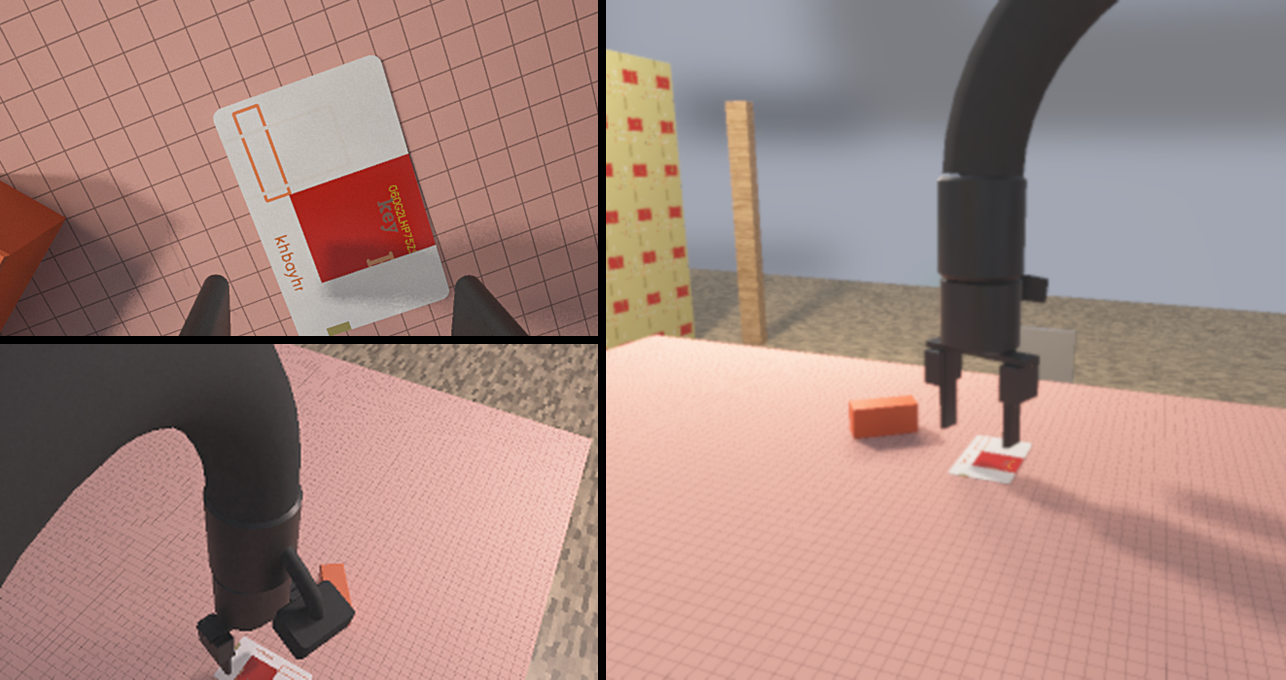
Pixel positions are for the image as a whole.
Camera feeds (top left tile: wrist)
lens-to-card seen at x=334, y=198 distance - 139 mm
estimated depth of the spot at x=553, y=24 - 130 mm
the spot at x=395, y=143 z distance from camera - 135 mm
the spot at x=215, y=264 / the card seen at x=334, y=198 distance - 46 mm
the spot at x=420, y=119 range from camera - 135 mm
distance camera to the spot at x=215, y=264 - 143 mm
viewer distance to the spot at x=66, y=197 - 137 mm
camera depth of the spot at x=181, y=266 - 143 mm
